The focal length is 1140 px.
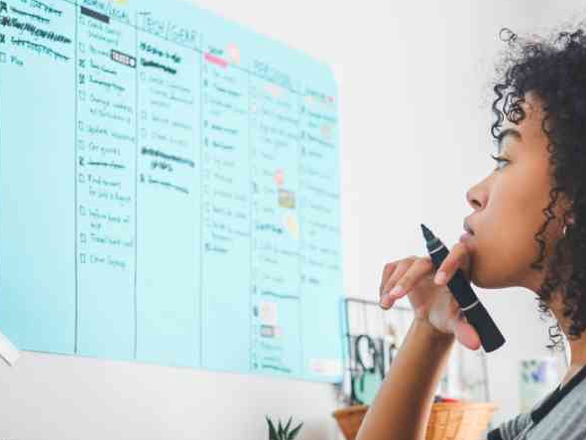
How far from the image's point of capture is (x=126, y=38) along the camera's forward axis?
176 centimetres

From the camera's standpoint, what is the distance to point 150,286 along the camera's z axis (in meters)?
1.73

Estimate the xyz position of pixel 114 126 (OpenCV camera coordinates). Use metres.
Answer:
(-0.27, -0.14, 1.72)

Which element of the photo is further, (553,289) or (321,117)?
(321,117)

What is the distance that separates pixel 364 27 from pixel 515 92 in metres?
1.01

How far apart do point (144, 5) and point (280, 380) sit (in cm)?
66

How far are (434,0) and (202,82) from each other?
76cm

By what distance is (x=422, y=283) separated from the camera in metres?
1.43

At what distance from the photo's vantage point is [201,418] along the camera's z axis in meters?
1.78

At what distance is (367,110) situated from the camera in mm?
2230

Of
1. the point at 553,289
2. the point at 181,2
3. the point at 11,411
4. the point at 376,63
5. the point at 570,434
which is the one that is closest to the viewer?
the point at 570,434

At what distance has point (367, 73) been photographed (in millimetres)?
2239

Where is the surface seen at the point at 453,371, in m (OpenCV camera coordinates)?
(0.32, 0.31, 2.28)

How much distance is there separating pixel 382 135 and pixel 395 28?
0.76 feet

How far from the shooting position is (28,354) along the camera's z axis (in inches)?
60.8

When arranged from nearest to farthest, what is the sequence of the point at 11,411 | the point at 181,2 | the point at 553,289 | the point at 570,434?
the point at 570,434 → the point at 553,289 → the point at 11,411 → the point at 181,2

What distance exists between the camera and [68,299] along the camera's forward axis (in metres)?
1.61

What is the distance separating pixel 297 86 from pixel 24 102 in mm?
617

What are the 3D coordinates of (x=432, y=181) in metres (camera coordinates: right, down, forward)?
(0.29, -0.08, 2.35)

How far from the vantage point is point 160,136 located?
5.87 feet

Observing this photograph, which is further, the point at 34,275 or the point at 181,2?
the point at 181,2

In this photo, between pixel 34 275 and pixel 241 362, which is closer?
pixel 34 275

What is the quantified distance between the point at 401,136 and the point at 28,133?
0.92 m
